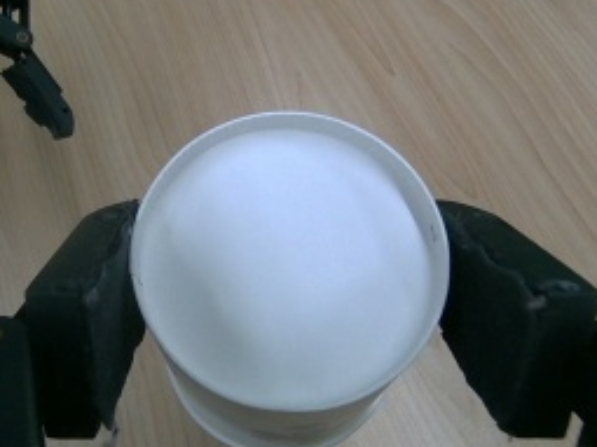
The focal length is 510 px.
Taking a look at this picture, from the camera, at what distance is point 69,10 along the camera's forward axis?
1.152ft

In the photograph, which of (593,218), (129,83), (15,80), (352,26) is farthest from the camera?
(352,26)

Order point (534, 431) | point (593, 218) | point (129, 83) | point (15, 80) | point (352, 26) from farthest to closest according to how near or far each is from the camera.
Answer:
point (352, 26) → point (129, 83) → point (593, 218) → point (15, 80) → point (534, 431)

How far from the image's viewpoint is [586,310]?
0.071 m

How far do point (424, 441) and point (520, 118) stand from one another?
0.664 ft

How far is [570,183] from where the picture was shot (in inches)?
12.41

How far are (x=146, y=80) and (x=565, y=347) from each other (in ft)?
1.027

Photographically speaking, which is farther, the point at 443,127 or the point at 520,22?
the point at 520,22

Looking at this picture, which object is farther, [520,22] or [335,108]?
[520,22]

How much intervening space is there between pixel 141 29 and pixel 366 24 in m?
0.158

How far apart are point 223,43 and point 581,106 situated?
234mm

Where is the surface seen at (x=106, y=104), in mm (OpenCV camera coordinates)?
(-127, -79, 322)

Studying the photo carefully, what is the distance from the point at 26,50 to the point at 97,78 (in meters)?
0.119

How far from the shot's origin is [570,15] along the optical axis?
36.5cm

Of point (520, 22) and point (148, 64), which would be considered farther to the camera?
point (520, 22)

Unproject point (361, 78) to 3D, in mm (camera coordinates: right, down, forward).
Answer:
(40, -96, 338)

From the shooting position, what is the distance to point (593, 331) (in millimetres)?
73

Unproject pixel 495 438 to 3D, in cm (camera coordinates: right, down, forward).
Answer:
(9.4, 10.4, 25.9)

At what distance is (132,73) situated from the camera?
0.332m

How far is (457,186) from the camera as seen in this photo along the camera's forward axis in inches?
12.24

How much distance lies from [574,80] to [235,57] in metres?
0.221

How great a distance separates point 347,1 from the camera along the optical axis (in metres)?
0.363

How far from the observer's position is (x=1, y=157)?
11.95 inches
